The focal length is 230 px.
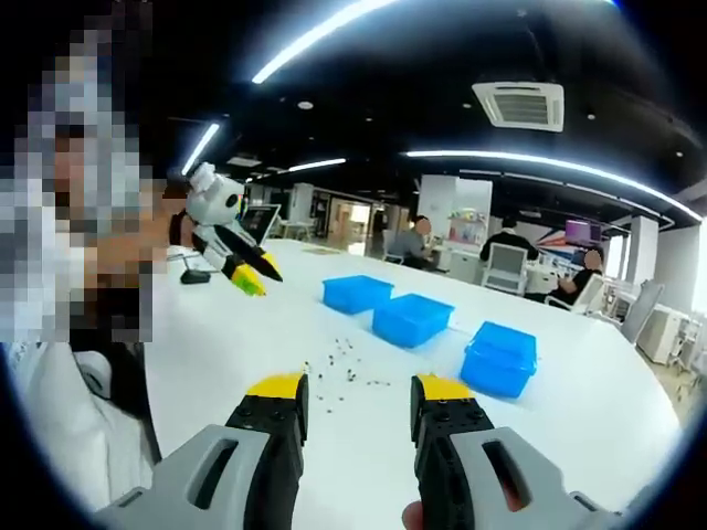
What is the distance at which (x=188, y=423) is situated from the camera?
0.15 m

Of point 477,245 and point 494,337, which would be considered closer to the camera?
point 494,337

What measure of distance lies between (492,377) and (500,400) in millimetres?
42

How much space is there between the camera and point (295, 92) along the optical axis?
2321 millimetres

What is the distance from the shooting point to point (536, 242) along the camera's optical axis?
4.03 meters

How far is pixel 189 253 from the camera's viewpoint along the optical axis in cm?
90.7

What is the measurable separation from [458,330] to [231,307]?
53.1 centimetres

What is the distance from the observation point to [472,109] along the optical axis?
6.755 ft

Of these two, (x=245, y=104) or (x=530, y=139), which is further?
(x=245, y=104)

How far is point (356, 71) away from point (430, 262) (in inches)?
98.96

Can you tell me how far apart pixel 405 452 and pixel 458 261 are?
3.14 m

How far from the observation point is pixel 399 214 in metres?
4.61

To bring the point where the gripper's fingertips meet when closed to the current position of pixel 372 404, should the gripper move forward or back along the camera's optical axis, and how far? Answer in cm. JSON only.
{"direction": "forward", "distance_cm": 12.9}

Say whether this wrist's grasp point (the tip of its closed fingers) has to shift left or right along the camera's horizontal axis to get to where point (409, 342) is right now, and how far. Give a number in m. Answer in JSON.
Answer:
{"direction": "right", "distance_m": 0.082}

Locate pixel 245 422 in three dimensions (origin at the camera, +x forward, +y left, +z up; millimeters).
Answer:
(59, 38, -52)

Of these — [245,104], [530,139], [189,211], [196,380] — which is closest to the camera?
[196,380]

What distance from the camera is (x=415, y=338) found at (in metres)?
0.40

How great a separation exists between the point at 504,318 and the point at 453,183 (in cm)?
428.4

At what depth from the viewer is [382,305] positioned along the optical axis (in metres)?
0.49

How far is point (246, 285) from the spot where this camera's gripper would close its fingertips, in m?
0.22

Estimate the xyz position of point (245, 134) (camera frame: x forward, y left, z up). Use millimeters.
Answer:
(3532, 2133, 2515)

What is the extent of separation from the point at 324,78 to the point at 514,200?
177.53 inches

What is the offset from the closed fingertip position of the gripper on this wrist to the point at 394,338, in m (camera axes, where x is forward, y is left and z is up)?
(0.302, -0.058, -0.081)

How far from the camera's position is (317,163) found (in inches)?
179.30

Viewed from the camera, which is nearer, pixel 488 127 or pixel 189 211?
pixel 189 211

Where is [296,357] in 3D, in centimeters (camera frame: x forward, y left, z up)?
(33.7, 9.7, -14.1)

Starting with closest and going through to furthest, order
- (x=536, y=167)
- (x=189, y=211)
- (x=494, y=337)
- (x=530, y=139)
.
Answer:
(x=189, y=211) → (x=494, y=337) → (x=530, y=139) → (x=536, y=167)
